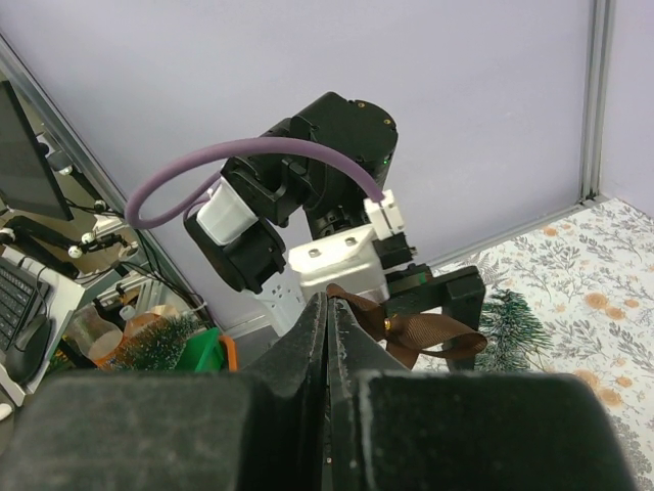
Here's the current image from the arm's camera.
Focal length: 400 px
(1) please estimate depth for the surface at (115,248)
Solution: 1387 mm
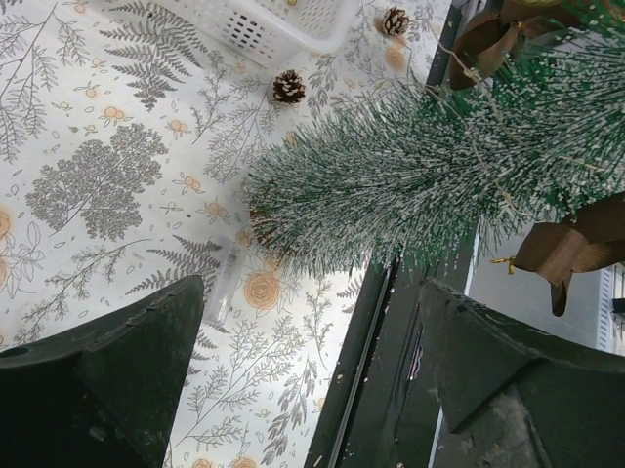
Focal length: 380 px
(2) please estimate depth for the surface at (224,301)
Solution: 379 mm
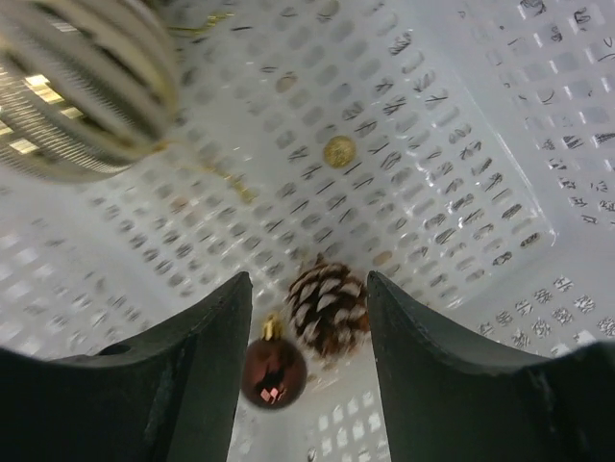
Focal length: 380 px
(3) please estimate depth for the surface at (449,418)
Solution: 62 mm
